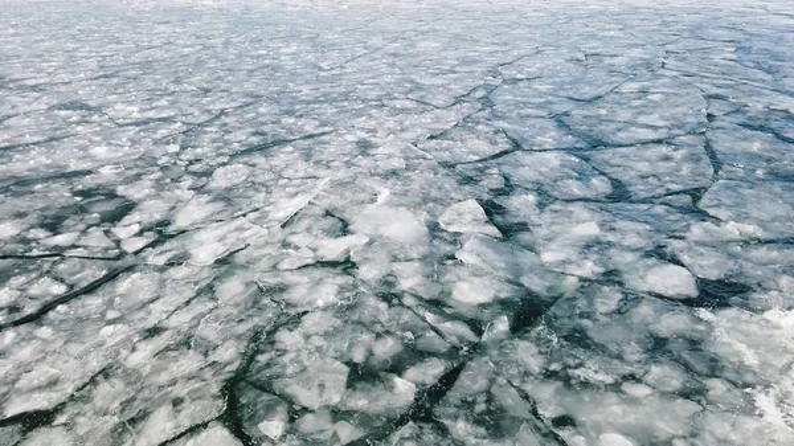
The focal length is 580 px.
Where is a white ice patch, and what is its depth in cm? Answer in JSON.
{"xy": [662, 279], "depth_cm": 468.1}
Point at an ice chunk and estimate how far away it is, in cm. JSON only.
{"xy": [316, 384], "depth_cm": 383.7}
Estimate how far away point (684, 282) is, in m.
4.635
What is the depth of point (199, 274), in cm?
485.2
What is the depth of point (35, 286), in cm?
476.6
